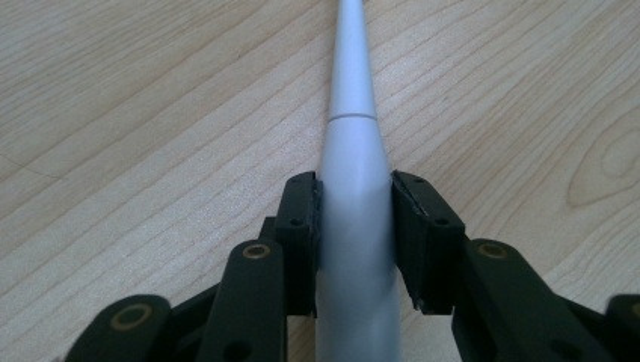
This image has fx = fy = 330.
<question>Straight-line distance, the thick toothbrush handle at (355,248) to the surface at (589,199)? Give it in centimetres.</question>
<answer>9.7 cm</answer>
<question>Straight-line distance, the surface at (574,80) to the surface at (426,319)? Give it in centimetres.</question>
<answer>10.8 cm</answer>
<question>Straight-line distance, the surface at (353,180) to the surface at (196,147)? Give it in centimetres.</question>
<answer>5.8 cm</answer>
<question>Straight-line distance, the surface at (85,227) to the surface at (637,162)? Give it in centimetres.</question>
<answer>19.8 cm</answer>
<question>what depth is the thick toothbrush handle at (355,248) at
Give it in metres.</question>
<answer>0.085 m</answer>
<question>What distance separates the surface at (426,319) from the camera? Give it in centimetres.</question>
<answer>10.9 cm</answer>
